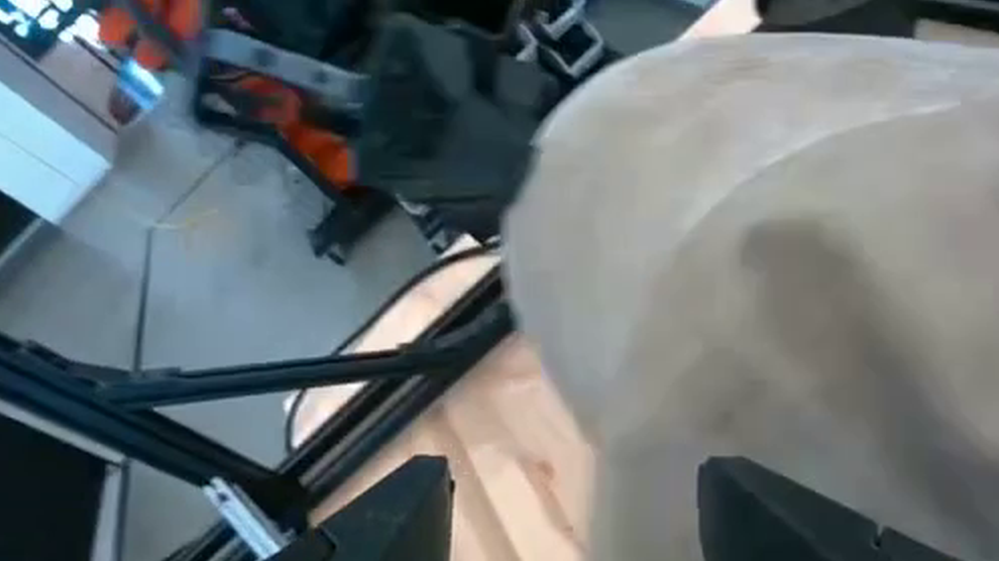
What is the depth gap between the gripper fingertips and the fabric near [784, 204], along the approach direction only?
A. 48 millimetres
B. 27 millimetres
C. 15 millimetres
B.
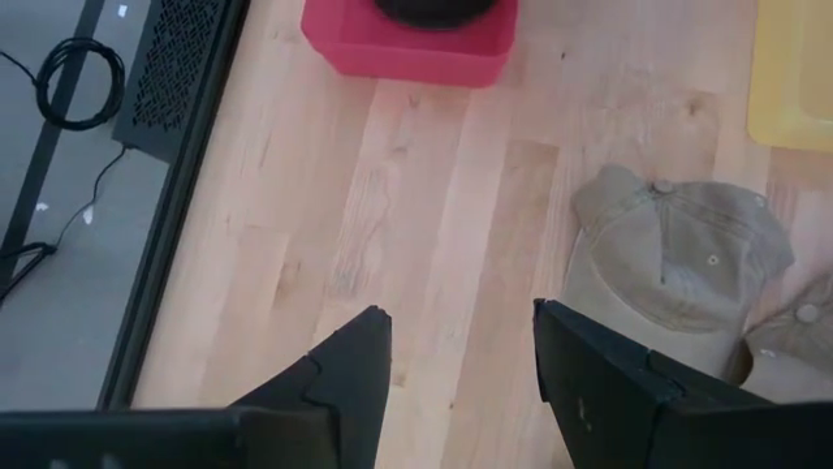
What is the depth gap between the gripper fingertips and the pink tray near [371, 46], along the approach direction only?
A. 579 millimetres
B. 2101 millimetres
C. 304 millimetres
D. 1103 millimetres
C.
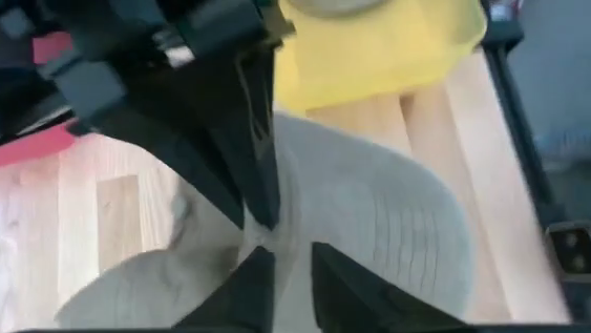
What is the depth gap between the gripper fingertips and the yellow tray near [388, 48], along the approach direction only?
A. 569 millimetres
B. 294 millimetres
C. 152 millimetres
B.
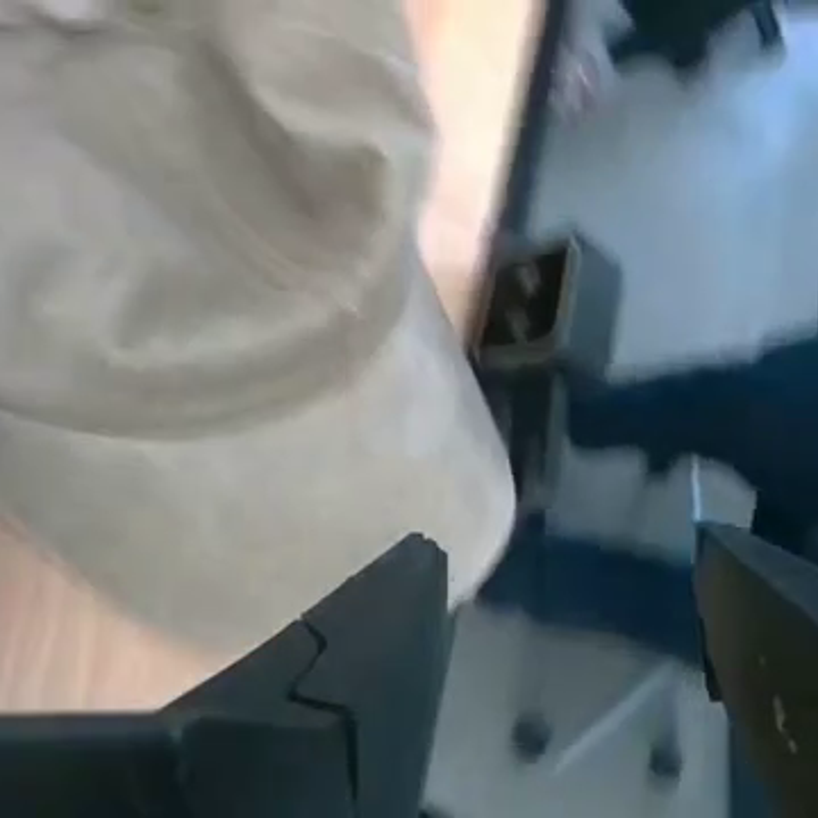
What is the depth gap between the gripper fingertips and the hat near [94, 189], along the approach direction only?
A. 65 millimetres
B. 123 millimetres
A.
